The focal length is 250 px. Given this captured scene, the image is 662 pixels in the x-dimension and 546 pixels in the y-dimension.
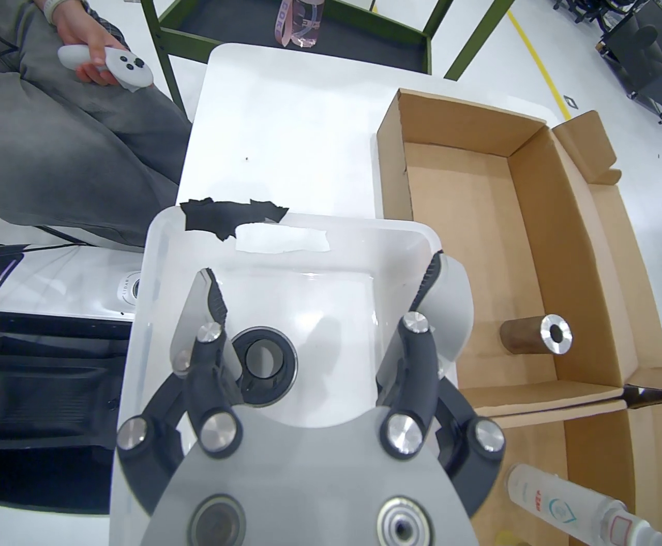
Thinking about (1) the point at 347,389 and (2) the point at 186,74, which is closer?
(1) the point at 347,389

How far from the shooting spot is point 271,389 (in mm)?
164

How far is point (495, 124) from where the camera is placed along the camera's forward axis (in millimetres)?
301

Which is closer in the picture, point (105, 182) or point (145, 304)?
point (145, 304)

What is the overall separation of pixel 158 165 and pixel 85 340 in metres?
0.430

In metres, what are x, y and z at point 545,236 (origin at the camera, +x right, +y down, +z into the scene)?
(0.276, -0.031, 0.289)

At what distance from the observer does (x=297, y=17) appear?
573 mm

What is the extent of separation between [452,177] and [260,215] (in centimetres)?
28.0

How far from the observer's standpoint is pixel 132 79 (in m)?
0.350

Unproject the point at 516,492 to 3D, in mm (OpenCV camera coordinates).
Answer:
(186, 220, 209)

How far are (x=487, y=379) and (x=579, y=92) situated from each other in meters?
2.704

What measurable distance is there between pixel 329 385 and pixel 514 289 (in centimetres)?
24.8

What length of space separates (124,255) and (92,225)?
0.074 m

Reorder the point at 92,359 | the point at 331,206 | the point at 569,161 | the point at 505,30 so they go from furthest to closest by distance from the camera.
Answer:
the point at 505,30
the point at 92,359
the point at 569,161
the point at 331,206

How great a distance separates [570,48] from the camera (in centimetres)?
193.1

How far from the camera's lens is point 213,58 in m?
0.327

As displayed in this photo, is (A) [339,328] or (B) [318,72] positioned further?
(B) [318,72]

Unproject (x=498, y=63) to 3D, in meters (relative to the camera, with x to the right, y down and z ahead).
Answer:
(1.168, -1.314, 1.510)

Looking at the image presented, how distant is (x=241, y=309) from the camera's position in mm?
239

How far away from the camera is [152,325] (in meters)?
0.145

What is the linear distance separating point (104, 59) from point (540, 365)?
70.0cm

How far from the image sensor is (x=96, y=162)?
1.200 ft

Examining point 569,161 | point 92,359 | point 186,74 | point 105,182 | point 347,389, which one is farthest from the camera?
point 186,74
